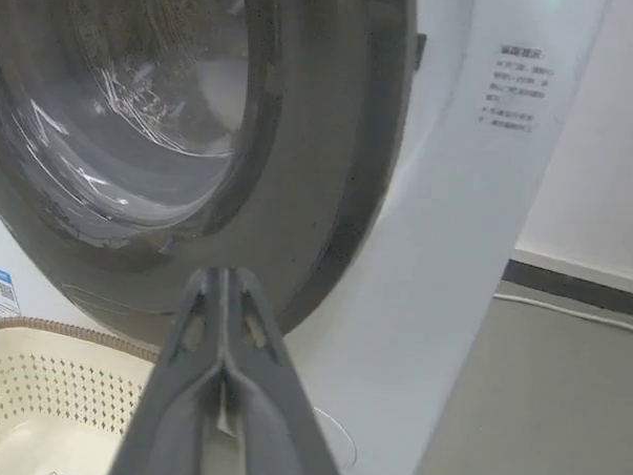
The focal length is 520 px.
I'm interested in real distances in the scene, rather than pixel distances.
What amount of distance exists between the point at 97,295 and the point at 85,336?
116mm

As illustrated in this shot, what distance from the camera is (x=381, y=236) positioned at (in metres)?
0.393

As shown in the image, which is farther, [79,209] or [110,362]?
[110,362]

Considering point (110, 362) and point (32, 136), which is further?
point (110, 362)

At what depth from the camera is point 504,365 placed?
0.810 meters

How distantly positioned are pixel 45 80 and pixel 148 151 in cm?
12.3

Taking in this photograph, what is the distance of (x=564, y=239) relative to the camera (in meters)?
0.916

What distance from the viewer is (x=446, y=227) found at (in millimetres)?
373

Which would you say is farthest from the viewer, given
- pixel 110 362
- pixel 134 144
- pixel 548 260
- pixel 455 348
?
pixel 548 260

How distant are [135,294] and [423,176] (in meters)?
0.248

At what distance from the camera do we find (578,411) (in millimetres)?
756

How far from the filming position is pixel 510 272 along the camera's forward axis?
0.971 m

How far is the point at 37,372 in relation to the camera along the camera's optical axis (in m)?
0.560

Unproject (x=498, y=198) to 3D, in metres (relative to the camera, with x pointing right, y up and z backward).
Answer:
(0.111, 0.024, -0.352)

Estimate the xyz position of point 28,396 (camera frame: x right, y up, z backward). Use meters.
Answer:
(-0.353, -0.198, -0.573)

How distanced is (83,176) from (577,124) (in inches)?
27.75

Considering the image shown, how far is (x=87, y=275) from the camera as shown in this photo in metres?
0.443

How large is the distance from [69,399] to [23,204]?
26.2 cm

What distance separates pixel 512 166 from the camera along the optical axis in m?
0.339

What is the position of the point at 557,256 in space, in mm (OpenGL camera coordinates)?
(390, -33, -933)

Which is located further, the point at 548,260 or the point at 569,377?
the point at 548,260

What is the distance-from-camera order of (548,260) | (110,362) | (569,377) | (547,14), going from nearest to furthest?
(547,14) → (110,362) → (569,377) → (548,260)

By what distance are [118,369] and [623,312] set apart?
32.02 inches
